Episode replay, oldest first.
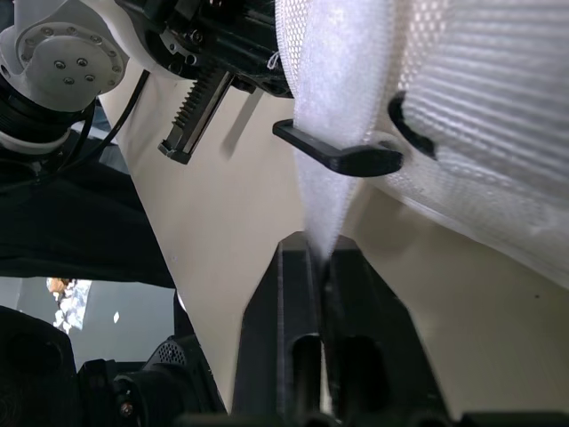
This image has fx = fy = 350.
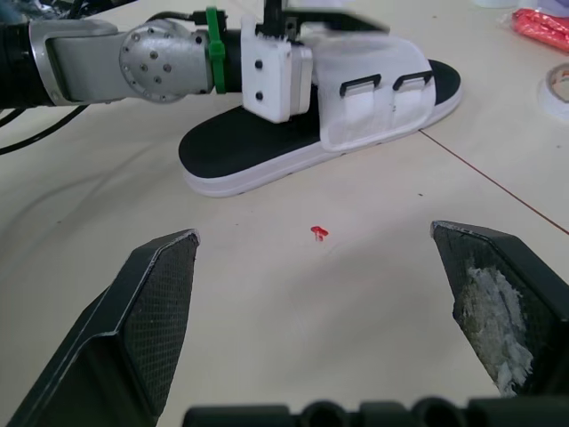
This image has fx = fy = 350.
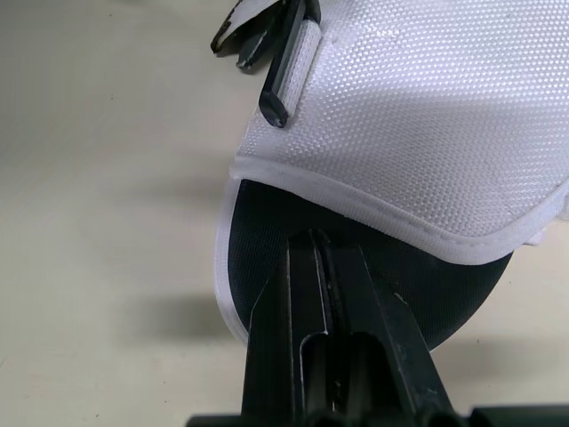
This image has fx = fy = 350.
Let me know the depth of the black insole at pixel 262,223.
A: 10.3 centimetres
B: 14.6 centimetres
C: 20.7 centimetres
A
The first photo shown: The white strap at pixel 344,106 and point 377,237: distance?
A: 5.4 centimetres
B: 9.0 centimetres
A
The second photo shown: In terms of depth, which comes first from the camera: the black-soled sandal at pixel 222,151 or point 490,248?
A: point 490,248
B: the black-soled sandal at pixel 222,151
A
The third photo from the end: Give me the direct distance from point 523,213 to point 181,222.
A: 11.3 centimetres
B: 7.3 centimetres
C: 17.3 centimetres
C
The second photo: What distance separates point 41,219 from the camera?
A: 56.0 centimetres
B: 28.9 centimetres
B
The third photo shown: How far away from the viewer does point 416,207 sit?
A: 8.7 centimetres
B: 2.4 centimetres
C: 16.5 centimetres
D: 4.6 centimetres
A
